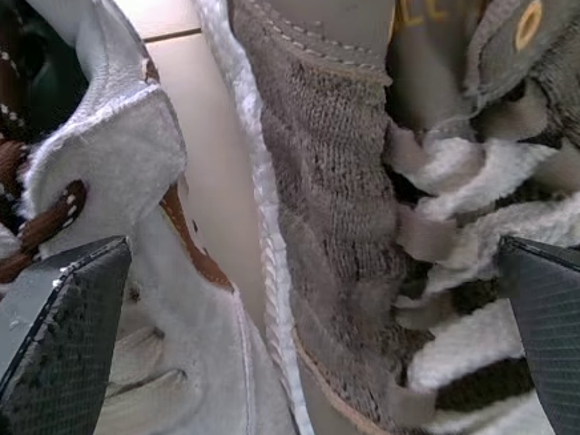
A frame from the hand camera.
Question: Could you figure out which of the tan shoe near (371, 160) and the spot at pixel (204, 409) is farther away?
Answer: The spot at pixel (204, 409)

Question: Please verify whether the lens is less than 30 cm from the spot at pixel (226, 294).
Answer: Yep

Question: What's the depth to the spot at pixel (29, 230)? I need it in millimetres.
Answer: 94 mm

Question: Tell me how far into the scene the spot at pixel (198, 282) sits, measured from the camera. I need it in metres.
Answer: 0.140 m

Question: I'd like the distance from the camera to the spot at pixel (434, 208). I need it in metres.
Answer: 0.096 m

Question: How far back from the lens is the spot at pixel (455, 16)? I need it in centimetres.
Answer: 9.1 cm

